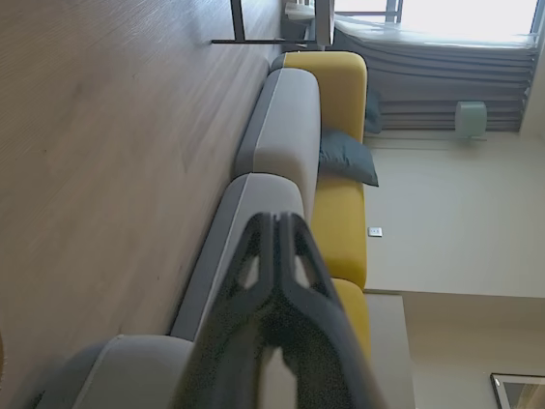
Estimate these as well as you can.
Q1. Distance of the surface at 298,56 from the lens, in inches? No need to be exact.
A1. 118 inches

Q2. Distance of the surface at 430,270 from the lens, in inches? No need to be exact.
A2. 107 inches

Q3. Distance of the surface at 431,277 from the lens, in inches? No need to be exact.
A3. 105 inches

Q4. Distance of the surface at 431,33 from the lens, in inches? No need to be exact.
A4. 142 inches

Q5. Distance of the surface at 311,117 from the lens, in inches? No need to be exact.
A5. 99 inches

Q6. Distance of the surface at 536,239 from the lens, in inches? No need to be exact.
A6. 112 inches

